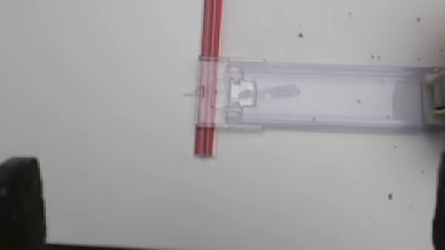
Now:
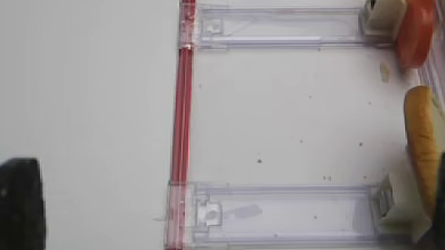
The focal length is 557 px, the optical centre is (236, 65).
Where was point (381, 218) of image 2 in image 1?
[435, 110]
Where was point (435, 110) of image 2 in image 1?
out of view
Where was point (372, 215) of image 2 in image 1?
[423, 102]
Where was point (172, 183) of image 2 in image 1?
[203, 58]
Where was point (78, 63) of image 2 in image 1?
out of view
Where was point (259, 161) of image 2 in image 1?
[300, 35]
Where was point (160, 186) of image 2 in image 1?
[189, 59]
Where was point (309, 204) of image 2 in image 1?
[353, 87]
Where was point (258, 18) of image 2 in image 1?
out of view
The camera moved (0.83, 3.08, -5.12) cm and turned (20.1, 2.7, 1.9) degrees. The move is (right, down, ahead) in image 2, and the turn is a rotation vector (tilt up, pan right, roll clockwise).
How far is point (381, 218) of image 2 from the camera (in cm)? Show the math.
Match in image 1: (435, 110)
Lens distortion: small
Corrected for the turn = (435, 110) rotated by (-20.1, -2.7, -1.9) degrees = (428, 312)
Disparity in y = 312 - 218 = 94 px
Pixels from centre = 312 - 65 = 247 px
Depth = (focal length * move down - pixels from centre * move ahead) / disparity = (557 * 3.08 - 247 * (-5.12)) / 94 = (1715.56 - (-1264.64)) / 94 = 2980.2 / 94 = 31.7 cm
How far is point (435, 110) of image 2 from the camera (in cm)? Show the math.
Match in image 1: out of view, so can't triangulate
Depth by eye ≈ 27.8 cm
